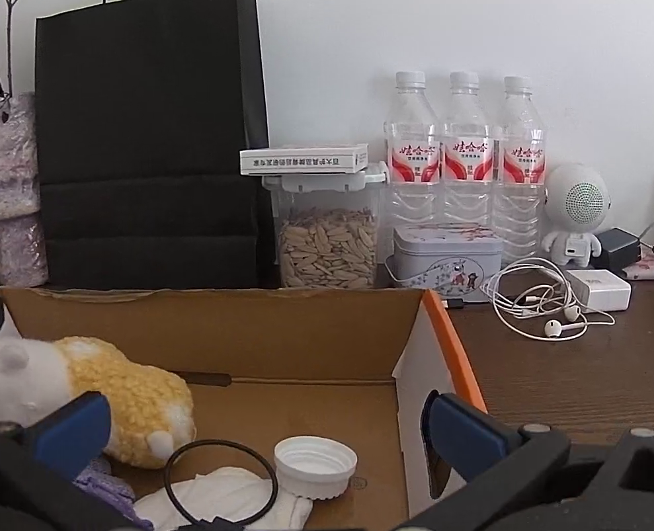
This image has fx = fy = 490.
Is pixel (394, 264) in excess of 0.4 m from the lens? Reply YES or NO. Answer: YES
Is pixel (551, 192) in excess of 0.3 m from the lens? Reply YES or NO. Answer: YES
Is pixel (219, 24) in excess of 0.3 m from the lens? Reply YES or NO. Answer: YES
Is pixel (528, 309) in excess of 0.9 m from the lens? Reply YES or NO. Answer: NO
Is pixel (568, 93) in excess of 0.8 m from the lens? Reply YES or NO. Answer: NO
Is pixel (84, 207) in excess of 0.3 m from the lens? Reply YES or NO. Answer: YES
Looking at this photo, what's the depth of pixel (164, 125)? [m] Number only. Answer: 0.46
